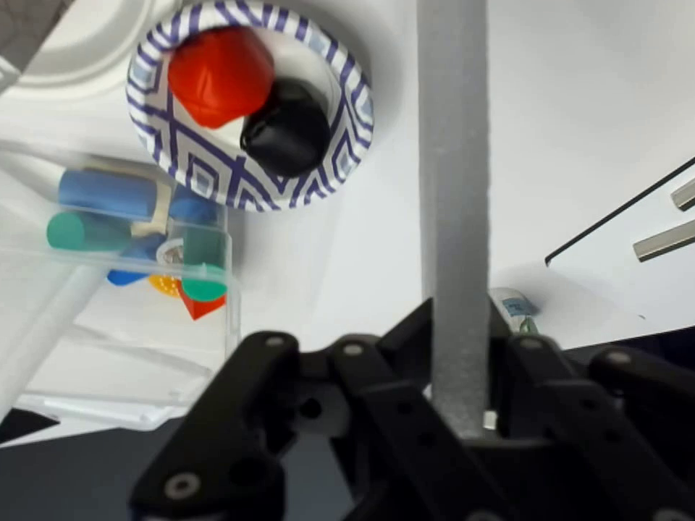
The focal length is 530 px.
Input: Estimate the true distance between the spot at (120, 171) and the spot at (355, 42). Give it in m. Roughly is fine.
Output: Looks like 0.20 m.
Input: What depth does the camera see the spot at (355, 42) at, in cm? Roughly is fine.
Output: 32 cm.
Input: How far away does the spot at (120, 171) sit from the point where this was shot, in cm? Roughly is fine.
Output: The depth is 39 cm.
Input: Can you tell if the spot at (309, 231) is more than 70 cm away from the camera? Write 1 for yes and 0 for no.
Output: 0
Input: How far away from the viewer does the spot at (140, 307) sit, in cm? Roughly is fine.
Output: Somewhere near 53 cm.
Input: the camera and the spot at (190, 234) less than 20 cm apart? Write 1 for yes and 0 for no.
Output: 0
